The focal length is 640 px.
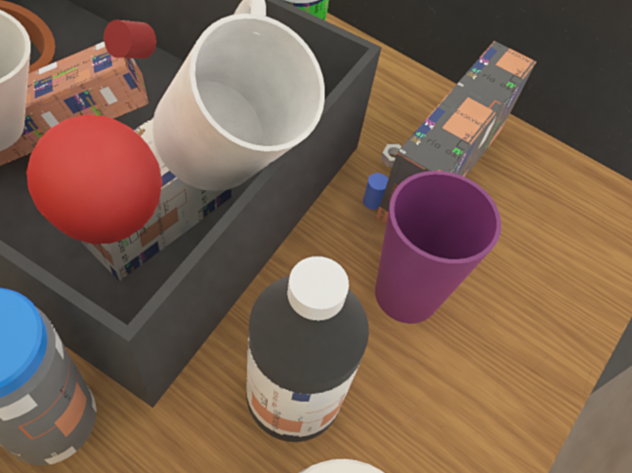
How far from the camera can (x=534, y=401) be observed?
1.597 feet

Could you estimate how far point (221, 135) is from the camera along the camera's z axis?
37.7 centimetres

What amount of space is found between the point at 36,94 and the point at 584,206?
1.579 ft

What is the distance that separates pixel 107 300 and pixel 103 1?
1.084 feet

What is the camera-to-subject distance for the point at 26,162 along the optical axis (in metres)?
0.552

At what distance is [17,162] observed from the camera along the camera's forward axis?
55.1 cm

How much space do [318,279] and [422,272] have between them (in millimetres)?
124

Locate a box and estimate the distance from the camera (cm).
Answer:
(462, 120), 51.1 cm

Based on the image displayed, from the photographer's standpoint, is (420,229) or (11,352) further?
(420,229)

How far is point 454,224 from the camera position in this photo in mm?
477

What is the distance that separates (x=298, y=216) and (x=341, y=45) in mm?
143

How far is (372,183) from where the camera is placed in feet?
1.787

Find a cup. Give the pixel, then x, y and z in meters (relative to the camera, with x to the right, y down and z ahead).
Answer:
(439, 230), at (0.093, -0.004, 0.490)

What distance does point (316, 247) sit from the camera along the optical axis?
1.771ft

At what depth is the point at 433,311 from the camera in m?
0.497

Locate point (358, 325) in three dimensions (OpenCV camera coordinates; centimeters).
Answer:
(2.3, 4.9, 35.7)

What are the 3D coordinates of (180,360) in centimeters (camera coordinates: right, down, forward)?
(-9.7, 8.9, 45.2)

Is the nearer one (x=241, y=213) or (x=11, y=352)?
(x=11, y=352)

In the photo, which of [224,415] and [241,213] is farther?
[224,415]

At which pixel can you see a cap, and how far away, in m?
(374,190), 0.544 m
